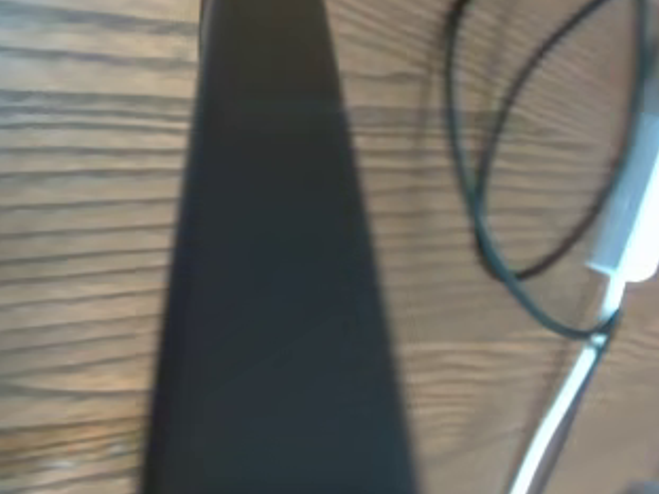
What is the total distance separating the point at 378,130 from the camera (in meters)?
0.279

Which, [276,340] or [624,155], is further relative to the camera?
[624,155]

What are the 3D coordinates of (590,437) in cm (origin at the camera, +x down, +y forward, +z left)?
(16.4, 63.3, -21.8)

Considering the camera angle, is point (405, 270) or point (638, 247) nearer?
point (405, 270)

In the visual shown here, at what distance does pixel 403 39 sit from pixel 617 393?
1.582ft

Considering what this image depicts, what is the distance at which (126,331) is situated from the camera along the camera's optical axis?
0.211m

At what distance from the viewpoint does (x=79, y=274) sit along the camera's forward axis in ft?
0.628

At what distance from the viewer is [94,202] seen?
0.188 m

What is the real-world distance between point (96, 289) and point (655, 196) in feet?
1.269

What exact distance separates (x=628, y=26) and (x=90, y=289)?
35.5cm

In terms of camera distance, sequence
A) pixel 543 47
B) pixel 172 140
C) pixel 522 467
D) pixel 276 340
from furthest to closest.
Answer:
pixel 522 467, pixel 543 47, pixel 172 140, pixel 276 340

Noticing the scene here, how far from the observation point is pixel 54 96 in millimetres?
170

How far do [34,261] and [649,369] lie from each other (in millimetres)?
659

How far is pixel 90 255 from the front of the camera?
19.3cm

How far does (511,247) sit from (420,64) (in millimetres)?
148

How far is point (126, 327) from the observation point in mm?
211

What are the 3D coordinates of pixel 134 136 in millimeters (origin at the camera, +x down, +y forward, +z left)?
(-32, 193, 56)

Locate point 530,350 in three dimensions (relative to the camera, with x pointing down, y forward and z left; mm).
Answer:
(67, 469, -125)

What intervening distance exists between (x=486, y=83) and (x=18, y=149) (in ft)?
0.737

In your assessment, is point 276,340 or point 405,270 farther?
point 405,270

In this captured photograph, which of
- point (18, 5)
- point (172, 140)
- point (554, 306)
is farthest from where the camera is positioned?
point (554, 306)

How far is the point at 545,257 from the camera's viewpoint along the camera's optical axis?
0.439 m

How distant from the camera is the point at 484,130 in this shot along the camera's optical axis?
1.114ft
